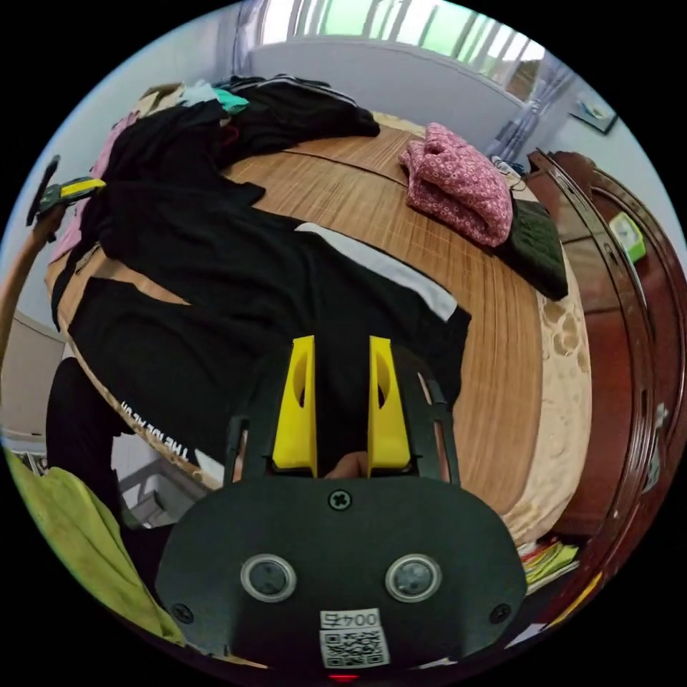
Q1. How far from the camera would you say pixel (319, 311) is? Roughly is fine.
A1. The depth is 32cm.

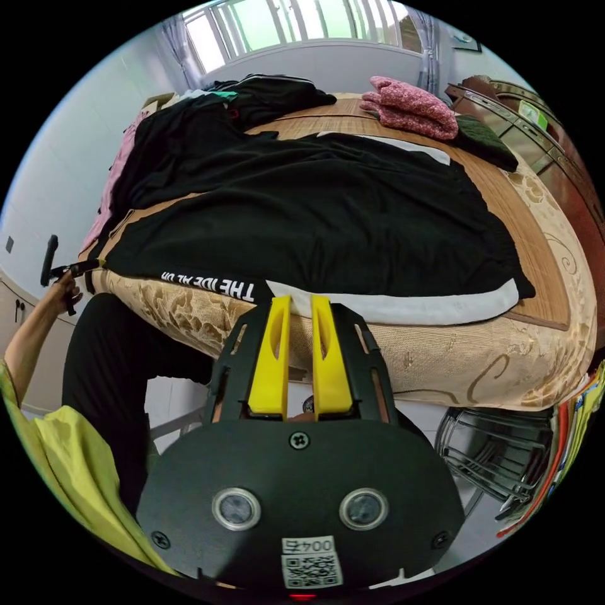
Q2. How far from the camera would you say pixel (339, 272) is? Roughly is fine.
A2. The depth is 21cm.

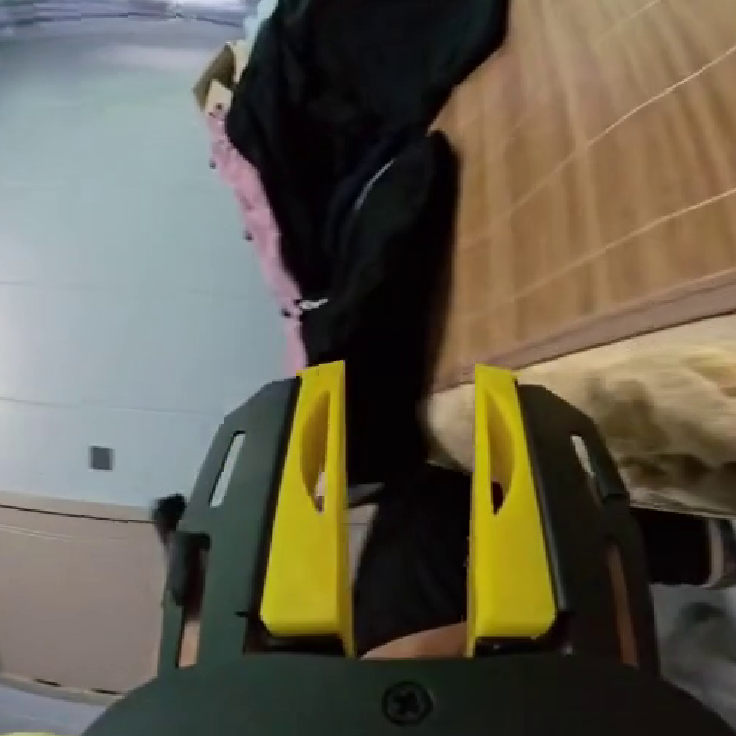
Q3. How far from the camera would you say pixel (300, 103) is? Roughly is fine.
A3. The depth is 62cm.

